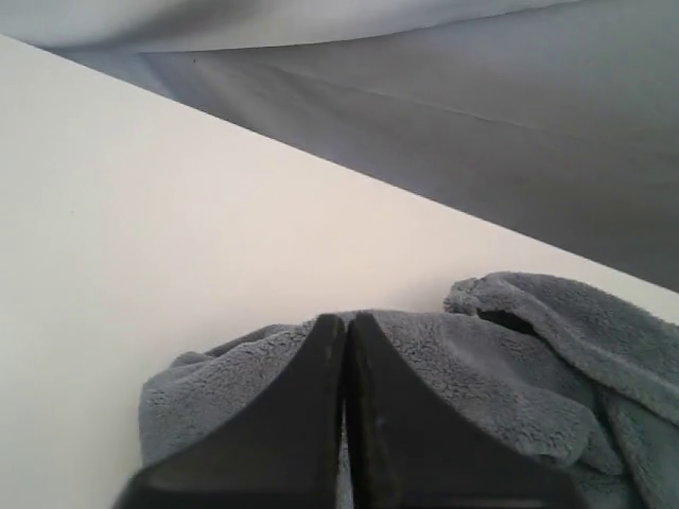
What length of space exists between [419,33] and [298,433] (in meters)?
0.628

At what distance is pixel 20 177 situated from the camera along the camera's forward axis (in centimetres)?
44.1

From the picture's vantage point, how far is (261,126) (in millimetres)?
890

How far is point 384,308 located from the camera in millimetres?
360

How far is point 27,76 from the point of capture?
51.5 cm

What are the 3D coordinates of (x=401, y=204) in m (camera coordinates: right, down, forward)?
(0.050, -0.023, 0.411)

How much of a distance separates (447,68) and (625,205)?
0.929 feet

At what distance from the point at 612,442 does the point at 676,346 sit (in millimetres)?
64

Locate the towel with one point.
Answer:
(510,371)

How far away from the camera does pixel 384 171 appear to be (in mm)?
826

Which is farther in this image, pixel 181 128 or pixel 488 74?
pixel 488 74

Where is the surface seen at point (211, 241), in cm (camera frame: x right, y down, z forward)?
(-9.6, 0.6, 39.6)

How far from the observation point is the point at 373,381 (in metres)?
0.085

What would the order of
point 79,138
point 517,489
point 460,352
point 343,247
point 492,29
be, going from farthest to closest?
point 492,29
point 79,138
point 343,247
point 460,352
point 517,489

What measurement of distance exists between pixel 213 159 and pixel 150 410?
246 millimetres

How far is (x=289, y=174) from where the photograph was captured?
0.431 metres

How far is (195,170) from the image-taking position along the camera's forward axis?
1.432ft

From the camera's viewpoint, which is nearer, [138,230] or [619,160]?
[138,230]
